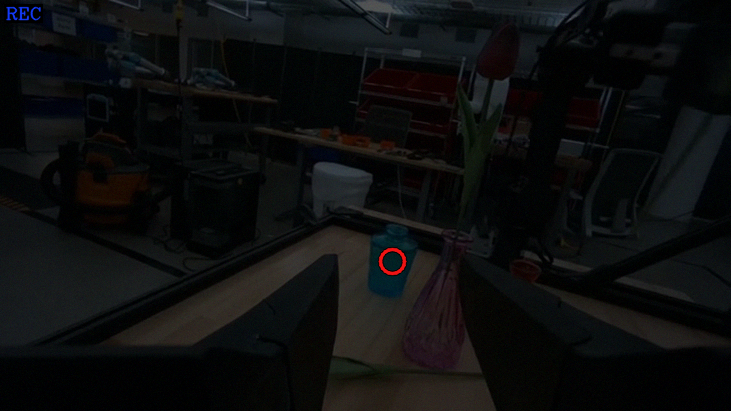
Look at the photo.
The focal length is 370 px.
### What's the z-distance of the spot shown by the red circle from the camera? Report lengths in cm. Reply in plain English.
Close to 52.0 cm.

